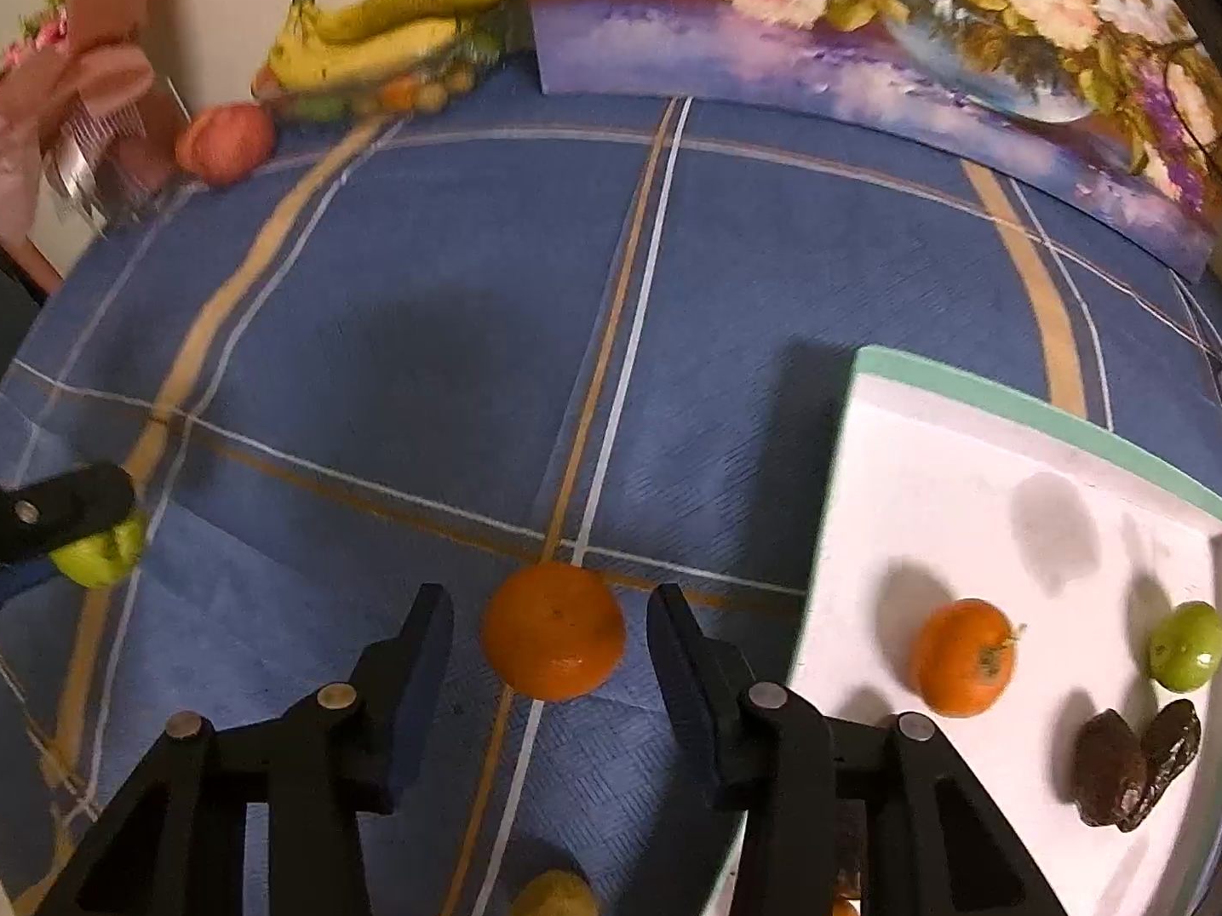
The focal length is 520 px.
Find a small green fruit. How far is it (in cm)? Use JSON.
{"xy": [100, 560], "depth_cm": 10.5}
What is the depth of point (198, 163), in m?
0.301
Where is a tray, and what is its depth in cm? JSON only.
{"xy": [961, 487], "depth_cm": 14.0}
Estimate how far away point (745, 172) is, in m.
0.219
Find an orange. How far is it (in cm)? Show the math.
Position in the image: (554, 621)
Endpoints: (490, 663), (615, 600)
Span in the image = sqrt((615 - 490)**2 + (663 - 600)**2) = 140 px
Real span ~ 3.6 cm
Depth = focal length * real span / span in the image = 520 * 3.6 / 140 = 13.4 cm
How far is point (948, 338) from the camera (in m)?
0.162
